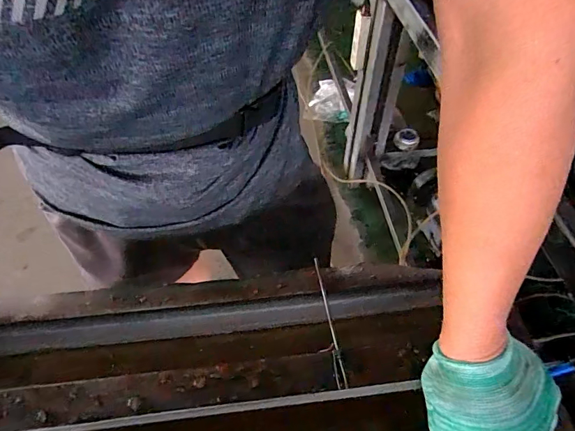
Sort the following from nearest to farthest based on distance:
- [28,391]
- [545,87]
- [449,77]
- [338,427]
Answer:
[545,87] → [449,77] → [28,391] → [338,427]

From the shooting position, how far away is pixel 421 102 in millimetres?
2060

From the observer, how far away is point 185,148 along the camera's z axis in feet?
1.314

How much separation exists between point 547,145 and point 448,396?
22.1 centimetres

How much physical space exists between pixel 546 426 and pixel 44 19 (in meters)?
0.436

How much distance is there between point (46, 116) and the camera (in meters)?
0.303

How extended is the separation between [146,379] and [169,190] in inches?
7.54

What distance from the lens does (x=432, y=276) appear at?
0.467m

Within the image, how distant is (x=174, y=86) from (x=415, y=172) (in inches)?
57.50

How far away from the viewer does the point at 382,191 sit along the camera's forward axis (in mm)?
1352

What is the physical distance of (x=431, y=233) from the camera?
1390mm

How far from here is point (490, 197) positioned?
24.5 centimetres

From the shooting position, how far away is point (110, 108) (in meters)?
0.303

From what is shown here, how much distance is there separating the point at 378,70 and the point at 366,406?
980 mm

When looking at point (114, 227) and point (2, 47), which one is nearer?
point (2, 47)

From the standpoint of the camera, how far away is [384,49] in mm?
1159

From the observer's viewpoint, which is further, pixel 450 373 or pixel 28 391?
pixel 28 391

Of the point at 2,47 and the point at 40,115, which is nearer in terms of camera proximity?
the point at 2,47

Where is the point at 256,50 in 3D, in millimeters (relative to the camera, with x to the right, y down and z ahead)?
(-23, -122, 297)

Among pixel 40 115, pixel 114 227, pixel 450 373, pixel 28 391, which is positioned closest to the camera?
pixel 40 115

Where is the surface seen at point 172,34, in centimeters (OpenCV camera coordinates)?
(-7.0, -11.0, 24.3)

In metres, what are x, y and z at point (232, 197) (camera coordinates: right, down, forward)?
(-0.066, -0.022, 0.483)

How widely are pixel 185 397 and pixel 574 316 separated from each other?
0.479 meters
